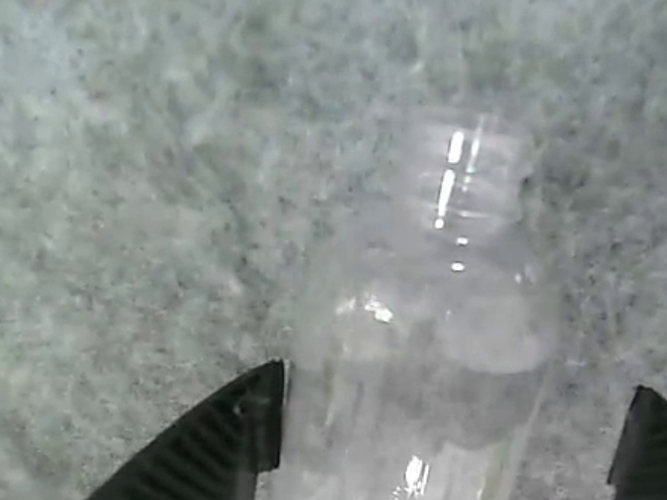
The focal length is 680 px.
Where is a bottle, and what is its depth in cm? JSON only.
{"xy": [425, 331], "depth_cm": 12.6}
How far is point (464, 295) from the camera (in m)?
0.123
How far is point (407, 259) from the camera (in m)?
0.121
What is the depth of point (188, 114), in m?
0.121
